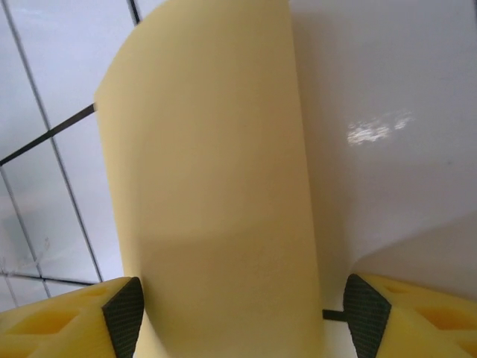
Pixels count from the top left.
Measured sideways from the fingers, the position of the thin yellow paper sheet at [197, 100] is 1.2 centimeters left.
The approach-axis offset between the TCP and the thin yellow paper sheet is 0.8 centimeters.
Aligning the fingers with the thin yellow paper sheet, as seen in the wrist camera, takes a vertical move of 5.8 centimeters up.
